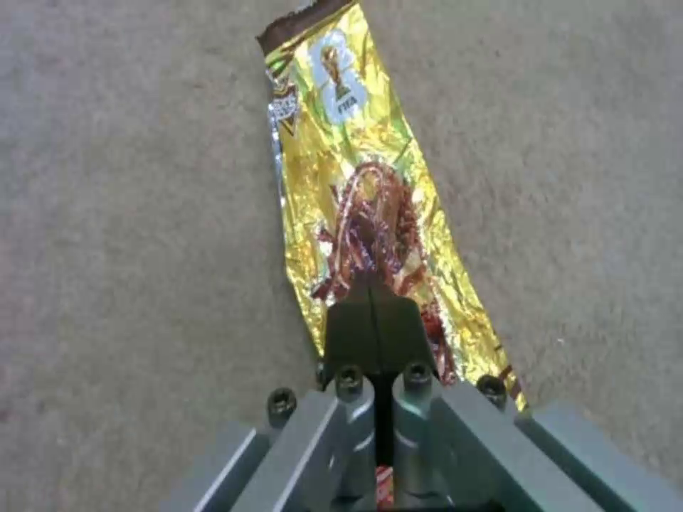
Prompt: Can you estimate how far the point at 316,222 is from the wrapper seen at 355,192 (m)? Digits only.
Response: 0.020

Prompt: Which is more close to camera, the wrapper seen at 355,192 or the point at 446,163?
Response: wrapper seen at 355,192

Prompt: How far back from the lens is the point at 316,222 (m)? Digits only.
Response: 0.148

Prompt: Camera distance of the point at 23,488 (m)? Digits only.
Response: 0.100

